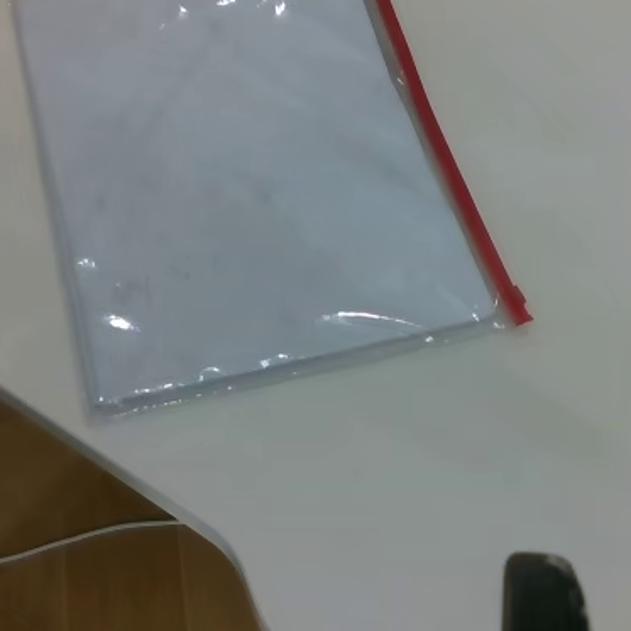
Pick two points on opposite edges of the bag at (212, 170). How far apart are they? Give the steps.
True size: about 23.5 cm
Edges: (49, 208), (435, 120)
Size in pixels = sqrt((435 - 49)^2 + (208 - 120)^2) = 396 px
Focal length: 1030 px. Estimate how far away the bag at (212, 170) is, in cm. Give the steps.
Depth = focal length * true size / size in pixels = 1030 * 23.5 / 396 = 61.1 cm
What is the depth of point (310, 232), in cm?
58.7
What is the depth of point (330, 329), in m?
0.554
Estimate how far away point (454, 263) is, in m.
0.582
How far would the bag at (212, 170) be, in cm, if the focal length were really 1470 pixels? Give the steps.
Depth = focal length * true size / size in pixels = 1470 * 23.5 / 396 = 87.2 cm
